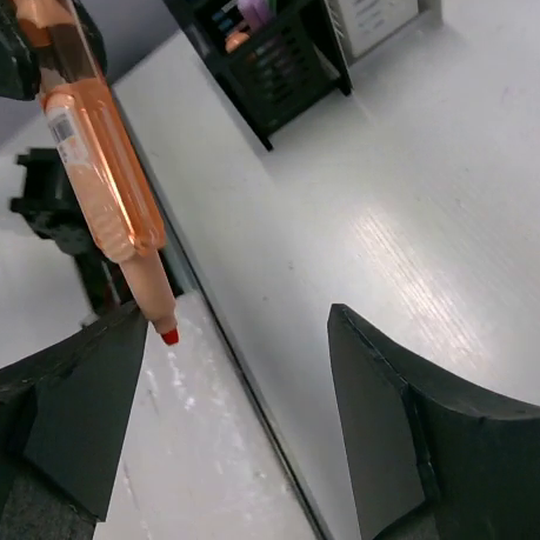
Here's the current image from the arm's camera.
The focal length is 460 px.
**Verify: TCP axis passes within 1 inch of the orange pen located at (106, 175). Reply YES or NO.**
NO

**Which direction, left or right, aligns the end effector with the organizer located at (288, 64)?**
It's right for the organizer located at (288, 64).

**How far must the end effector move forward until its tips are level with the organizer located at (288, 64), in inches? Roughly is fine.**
About 13 inches.

